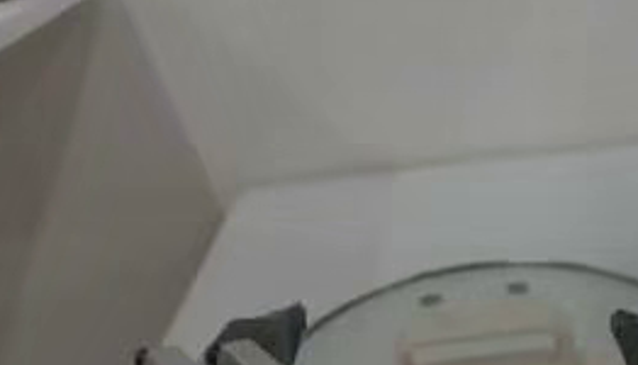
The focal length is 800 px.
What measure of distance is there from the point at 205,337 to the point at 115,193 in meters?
0.251

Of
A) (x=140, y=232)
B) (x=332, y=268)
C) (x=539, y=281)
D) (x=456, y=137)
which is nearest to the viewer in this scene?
(x=539, y=281)

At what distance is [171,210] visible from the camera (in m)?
0.737

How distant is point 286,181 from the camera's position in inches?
27.59

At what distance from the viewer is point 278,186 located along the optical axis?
2.295ft

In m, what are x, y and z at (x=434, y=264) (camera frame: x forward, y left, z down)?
(0.542, -0.080, 0.055)

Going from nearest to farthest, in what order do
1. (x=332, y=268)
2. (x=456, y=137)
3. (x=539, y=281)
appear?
1. (x=539, y=281)
2. (x=332, y=268)
3. (x=456, y=137)

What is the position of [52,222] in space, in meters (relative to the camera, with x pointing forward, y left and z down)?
(0.759, 0.234, 0.034)

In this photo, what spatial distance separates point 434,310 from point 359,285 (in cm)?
6.8

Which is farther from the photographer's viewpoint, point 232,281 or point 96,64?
point 96,64

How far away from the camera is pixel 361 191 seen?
65.8cm

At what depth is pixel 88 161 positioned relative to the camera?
0.725m

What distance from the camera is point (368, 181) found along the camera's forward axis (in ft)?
2.190

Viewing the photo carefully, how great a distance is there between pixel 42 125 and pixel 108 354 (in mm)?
241

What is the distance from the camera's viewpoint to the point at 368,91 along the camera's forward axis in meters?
0.656

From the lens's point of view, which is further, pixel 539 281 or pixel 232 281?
pixel 232 281

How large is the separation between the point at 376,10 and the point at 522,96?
137mm

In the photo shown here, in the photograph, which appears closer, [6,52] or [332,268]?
[332,268]

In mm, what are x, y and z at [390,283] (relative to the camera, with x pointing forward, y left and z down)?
(526, -48, 65)

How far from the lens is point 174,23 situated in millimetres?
654

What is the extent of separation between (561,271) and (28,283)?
1.691 ft

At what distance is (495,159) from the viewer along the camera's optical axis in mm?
654

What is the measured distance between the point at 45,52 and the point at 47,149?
0.089 meters
